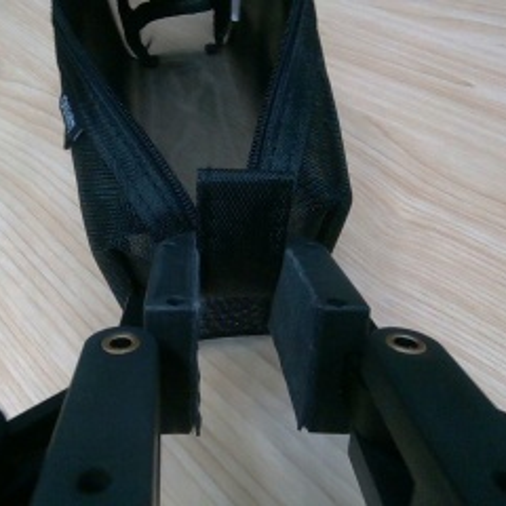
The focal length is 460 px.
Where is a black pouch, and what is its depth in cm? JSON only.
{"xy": [203, 138], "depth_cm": 22.2}
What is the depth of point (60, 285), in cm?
17.8
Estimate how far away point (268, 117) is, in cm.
11.2
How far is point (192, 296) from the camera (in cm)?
7.7
